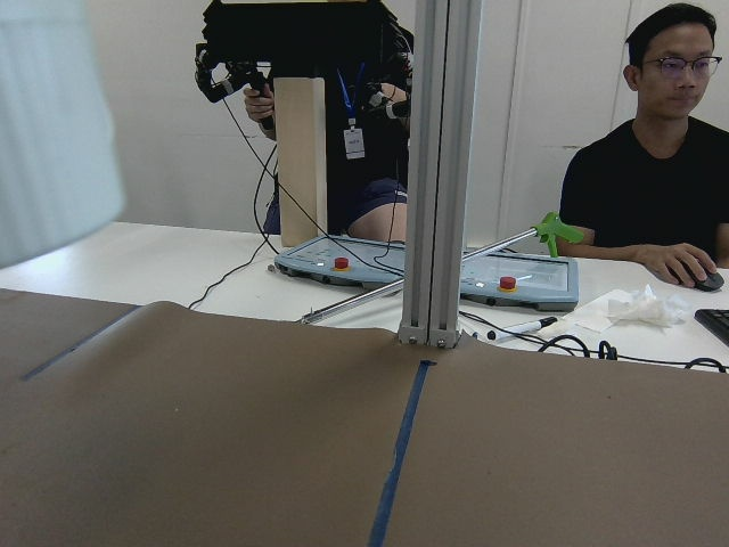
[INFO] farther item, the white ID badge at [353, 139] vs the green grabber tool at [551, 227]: the white ID badge
